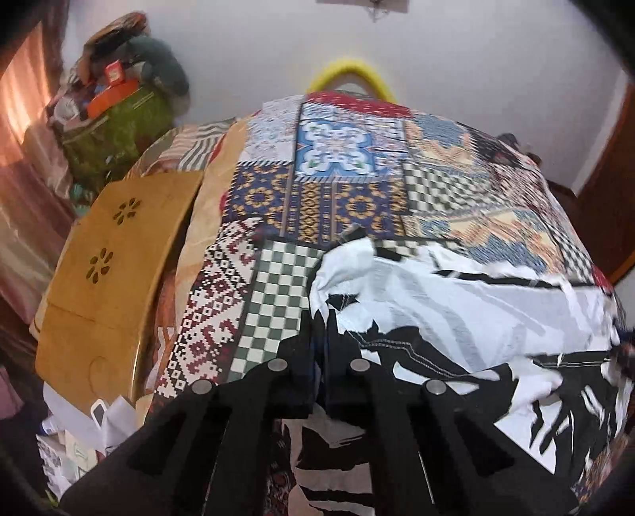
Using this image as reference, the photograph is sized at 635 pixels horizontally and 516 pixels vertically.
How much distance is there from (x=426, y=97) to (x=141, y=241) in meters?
1.377

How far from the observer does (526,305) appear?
0.148m

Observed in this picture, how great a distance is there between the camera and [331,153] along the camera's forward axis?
1.283ft

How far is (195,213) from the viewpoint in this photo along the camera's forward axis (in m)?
0.388

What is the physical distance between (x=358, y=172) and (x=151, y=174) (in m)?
0.490

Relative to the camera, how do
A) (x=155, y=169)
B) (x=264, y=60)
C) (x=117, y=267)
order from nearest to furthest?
1. (x=117, y=267)
2. (x=155, y=169)
3. (x=264, y=60)

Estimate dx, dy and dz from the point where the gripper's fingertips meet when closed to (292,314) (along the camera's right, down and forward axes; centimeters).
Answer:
(-3.0, 3.0, 13.9)

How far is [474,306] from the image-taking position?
157 mm

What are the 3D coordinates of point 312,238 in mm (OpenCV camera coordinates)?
(-8, -24, 333)

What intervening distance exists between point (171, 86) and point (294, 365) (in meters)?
1.448

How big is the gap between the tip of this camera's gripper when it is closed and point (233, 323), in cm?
16.0

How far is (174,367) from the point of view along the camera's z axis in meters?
0.200

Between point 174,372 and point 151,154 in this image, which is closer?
point 174,372

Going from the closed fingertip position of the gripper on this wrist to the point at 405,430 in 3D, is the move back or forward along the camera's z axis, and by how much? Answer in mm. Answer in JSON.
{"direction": "back", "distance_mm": 84}

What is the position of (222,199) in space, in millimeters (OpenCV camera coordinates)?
(-154, -90, 360)

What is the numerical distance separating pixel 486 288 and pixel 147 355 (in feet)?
1.383

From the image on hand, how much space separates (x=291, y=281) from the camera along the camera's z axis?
0.983 ft

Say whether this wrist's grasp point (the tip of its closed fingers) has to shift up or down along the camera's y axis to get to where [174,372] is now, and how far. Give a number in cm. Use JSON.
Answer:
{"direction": "down", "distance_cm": 8.3}

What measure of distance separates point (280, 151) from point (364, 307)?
0.341 metres

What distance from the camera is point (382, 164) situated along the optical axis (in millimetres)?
382

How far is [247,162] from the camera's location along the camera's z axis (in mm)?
392

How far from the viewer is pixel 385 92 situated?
1020 mm

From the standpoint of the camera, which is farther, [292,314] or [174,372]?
[292,314]

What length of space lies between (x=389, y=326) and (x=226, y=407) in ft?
0.390

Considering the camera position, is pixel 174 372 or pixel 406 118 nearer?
pixel 174 372

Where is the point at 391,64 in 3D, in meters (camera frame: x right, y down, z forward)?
(0.359, -0.943, 0.884)

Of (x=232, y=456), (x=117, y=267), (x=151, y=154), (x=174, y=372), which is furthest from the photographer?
(x=151, y=154)
